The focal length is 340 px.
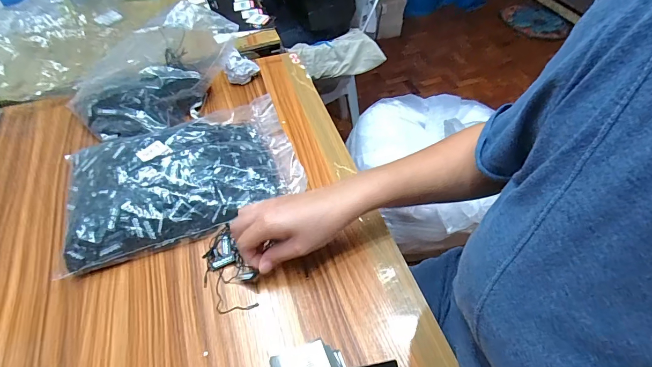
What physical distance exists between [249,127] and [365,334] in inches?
12.31

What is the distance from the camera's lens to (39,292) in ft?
1.224

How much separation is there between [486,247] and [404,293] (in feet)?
0.484

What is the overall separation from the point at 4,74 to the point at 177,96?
32.5 centimetres

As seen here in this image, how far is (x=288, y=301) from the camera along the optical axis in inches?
14.23

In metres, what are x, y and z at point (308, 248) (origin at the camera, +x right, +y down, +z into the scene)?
(-0.017, 0.063, 0.333)

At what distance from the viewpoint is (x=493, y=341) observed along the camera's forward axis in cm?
22.4

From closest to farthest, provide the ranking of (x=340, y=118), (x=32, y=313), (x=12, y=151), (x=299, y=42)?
1. (x=32, y=313)
2. (x=12, y=151)
3. (x=299, y=42)
4. (x=340, y=118)

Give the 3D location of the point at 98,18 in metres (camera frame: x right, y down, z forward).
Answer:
(-0.463, -0.335, 0.701)

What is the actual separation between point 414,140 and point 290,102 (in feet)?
2.033

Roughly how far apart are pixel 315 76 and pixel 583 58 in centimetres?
91.8

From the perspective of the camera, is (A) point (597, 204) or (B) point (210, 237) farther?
(B) point (210, 237)

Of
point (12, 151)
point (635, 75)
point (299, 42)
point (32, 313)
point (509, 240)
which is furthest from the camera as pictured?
point (299, 42)

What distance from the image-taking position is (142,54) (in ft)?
1.762

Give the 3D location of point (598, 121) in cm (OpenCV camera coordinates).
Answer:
(14.5, -3.3, 18.3)

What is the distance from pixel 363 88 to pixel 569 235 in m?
1.913

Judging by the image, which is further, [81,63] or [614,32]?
[81,63]

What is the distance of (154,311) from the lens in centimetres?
35.9

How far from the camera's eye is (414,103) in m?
1.139

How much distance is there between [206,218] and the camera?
0.405 metres

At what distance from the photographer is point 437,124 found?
1096mm

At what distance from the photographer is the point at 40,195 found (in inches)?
17.67

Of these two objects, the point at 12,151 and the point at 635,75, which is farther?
the point at 12,151
